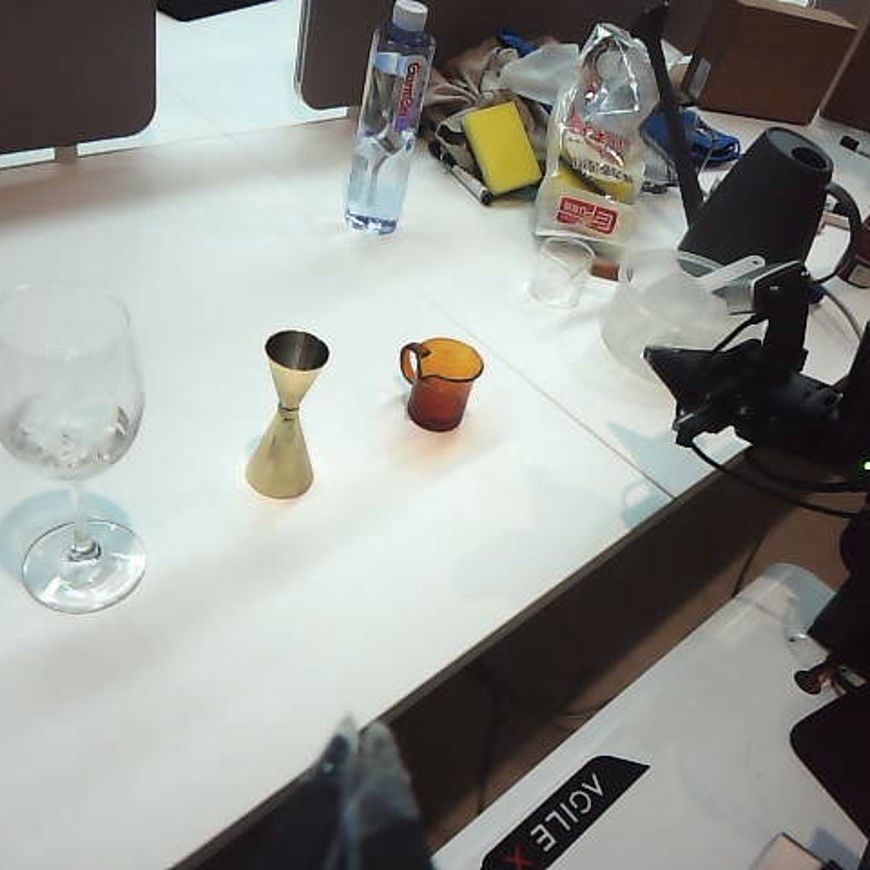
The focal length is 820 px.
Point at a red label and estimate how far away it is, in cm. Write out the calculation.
Pixel: (597, 218)
Endpoints: (558, 208), (616, 222)
Span in the image = sqrt((616 - 558)^2 + (222 - 208)^2) = 60 px
Physical span: about 7.0 cm
Distance = focal length * physical span / span in the image = 820 * 7.0 / 60 = 95.7 cm
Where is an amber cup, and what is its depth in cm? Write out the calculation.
Pixel: (444, 367)
Endpoints: (442, 338), (442, 430)
Span in the image = 430 - 338 = 92 px
Physical span: about 8.0 cm
Distance = focal length * physical span / span in the image = 820 * 8.0 / 92 = 71.3 cm
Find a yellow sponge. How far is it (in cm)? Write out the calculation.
Pixel: (497, 136)
Endpoints: (487, 110), (516, 188)
Span in the image = sqrt((516 - 487)^2 + (188 - 110)^2) = 83 px
Physical span: about 10.2 cm
Distance = focal length * physical span / span in the image = 820 * 10.2 / 83 = 100.8 cm
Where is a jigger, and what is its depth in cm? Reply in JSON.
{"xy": [280, 470], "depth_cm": 61.8}
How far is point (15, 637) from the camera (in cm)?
50.2
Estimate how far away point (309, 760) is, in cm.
48.7
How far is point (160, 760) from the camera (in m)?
0.469
